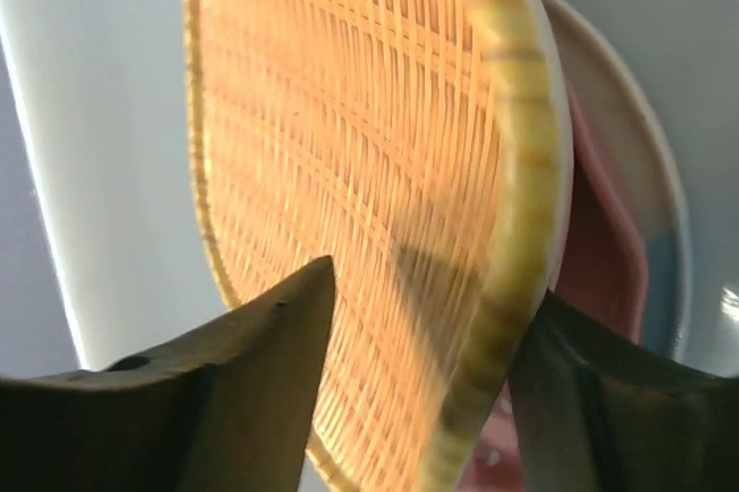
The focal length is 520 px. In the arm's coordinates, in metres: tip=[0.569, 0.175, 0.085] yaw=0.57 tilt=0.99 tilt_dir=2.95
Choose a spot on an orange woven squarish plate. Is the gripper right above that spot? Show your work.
Orange woven squarish plate: at (379, 116)
Where the gripper would land: (413, 271)
Offset right in the picture ≈ -0.016 m
Offset up in the picture ≈ 0.042 m
Picture right, in the arm's axes = (cos(yaw), sin(yaw)) = (cos(0.57), sin(0.57)) = (0.842, 0.540)
Picture up, in the arm's axes = (-sin(yaw), cos(yaw)) = (-0.540, 0.842)
Move = offset right · picture right + offset up · picture up = -0.016 · (0.842, 0.540) + 0.042 · (-0.540, 0.842) = (-0.036, 0.027) m
New position = tip + move = (0.569, 0.175) + (-0.036, 0.027) = (0.533, 0.202) m
Distance to move = √((-0.036)² + 0.027²) = 0.045 m
Lined up (within 0.02 m)? 0.045 ≥ 0.02, so no
